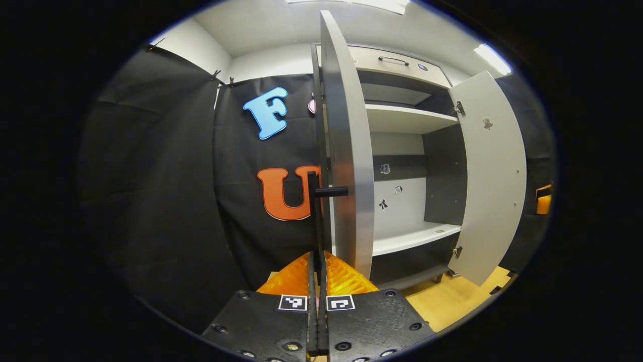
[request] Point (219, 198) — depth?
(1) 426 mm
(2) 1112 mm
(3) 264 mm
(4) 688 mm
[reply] 4
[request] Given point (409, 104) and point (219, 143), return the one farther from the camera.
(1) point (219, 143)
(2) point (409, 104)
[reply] 1
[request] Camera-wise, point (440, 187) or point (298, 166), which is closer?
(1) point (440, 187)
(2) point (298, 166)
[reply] 1
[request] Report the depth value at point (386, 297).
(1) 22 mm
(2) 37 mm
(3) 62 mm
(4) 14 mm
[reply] 3
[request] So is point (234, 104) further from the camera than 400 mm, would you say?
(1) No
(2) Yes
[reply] 2
